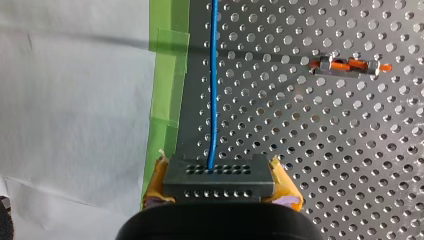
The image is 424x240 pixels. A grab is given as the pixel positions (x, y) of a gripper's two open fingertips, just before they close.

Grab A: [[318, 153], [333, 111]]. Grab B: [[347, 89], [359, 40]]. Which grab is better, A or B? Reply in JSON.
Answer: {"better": "B", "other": "misses"}

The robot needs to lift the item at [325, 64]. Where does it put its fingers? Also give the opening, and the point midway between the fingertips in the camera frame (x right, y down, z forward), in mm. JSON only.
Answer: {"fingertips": [[343, 90], [349, 40]], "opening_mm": 31, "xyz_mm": [84, -39, 189]}

